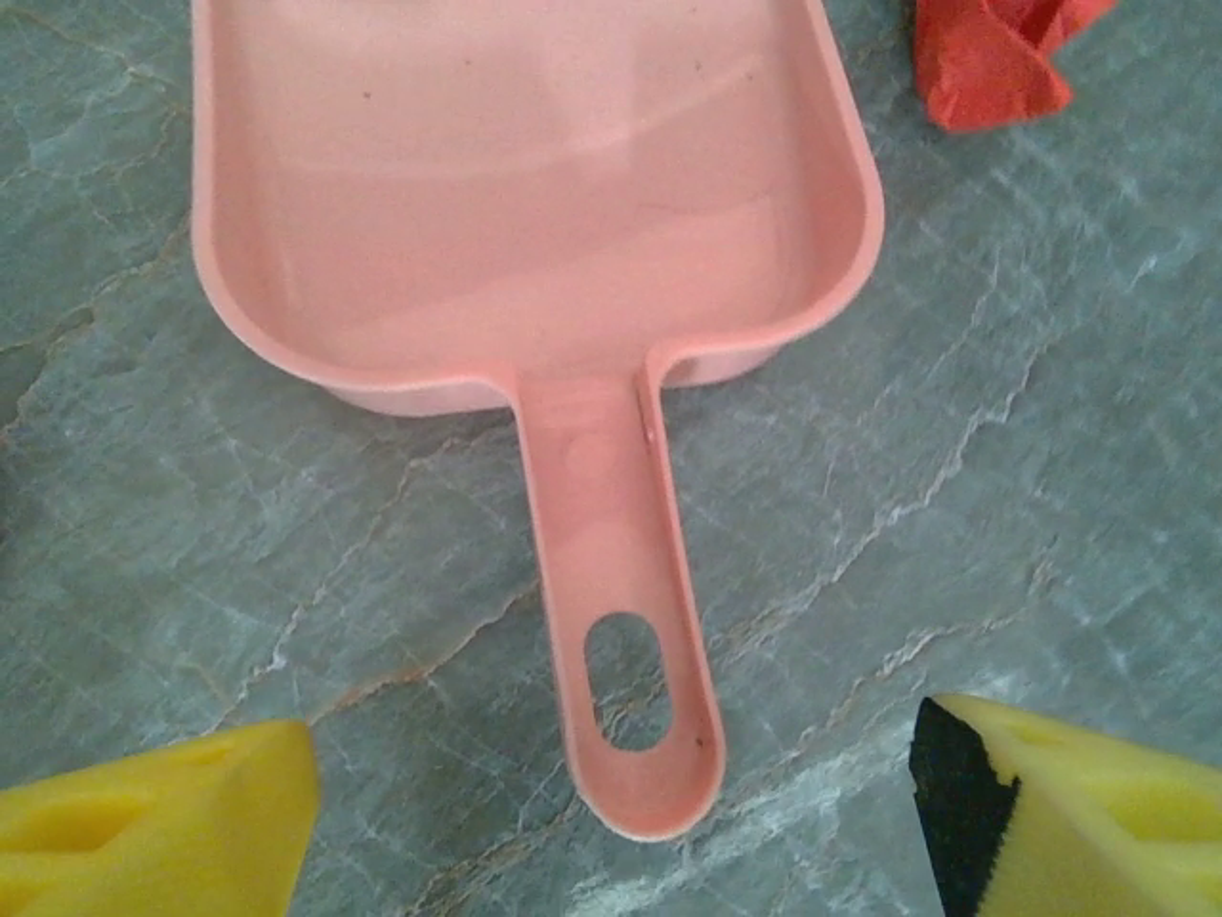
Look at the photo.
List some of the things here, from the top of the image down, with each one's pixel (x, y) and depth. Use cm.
- red cloth: [978, 63], 16.9 cm
- pink plastic dustpan: [556, 213], 17.8 cm

